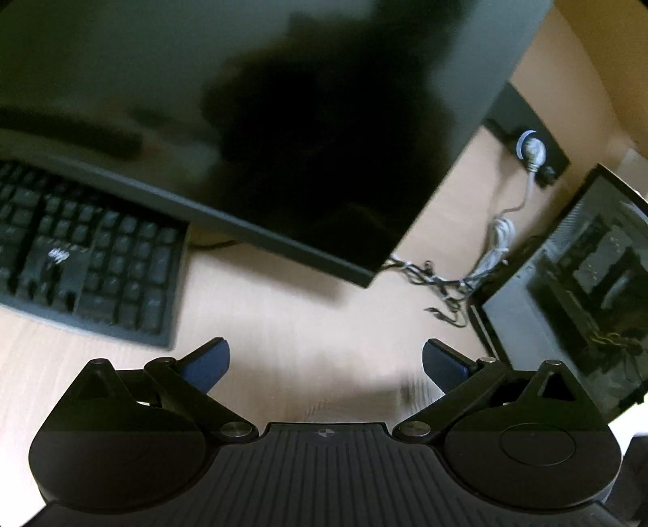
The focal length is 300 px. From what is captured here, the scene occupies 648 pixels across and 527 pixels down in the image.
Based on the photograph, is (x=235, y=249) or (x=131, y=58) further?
(x=235, y=249)

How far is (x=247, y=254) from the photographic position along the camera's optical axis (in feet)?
1.149

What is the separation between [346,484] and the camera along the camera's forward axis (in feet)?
0.153

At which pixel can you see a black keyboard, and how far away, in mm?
(93, 264), 191 mm

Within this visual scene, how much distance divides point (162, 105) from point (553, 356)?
0.572 m

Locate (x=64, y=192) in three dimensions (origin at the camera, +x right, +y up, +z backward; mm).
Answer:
(-220, 73, -191)

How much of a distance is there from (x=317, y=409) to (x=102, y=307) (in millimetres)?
195

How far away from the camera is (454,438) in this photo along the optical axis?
0.185ft

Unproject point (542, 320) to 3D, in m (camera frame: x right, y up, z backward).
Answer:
(0.371, -0.073, -0.408)

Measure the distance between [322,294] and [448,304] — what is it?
281 mm

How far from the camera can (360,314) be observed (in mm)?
385

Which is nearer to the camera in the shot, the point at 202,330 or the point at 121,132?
the point at 121,132

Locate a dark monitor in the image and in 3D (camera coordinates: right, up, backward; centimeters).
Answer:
(242,121), at (-5.0, 10.3, -18.1)

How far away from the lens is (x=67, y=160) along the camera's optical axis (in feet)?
0.551

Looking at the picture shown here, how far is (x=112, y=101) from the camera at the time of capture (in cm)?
15.3

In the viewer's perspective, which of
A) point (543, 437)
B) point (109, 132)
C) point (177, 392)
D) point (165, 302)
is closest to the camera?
point (543, 437)

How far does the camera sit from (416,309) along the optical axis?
1.529ft

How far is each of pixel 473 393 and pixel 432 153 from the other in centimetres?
18.0

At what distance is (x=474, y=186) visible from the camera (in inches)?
17.55
